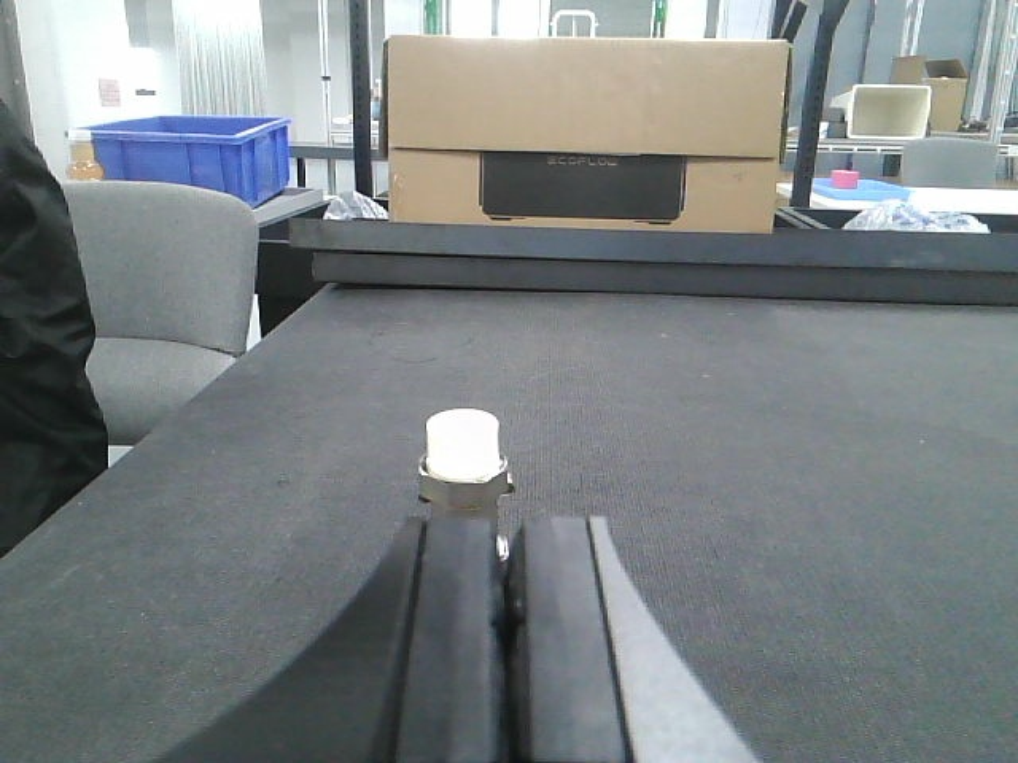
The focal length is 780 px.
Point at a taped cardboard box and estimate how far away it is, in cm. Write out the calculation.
Pixel: (563, 134)
Endpoints: (386, 130), (782, 137)
Size in the image = √((782 - 386)² + (137 - 130)²) = 396 px
Real size ≈ 45.0 cm
Depth = focal length · real size / size in the image = 780 · 45.0 / 396 = 88.6 cm
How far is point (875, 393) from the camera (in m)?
0.629
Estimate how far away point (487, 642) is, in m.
0.080
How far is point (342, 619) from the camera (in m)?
0.086
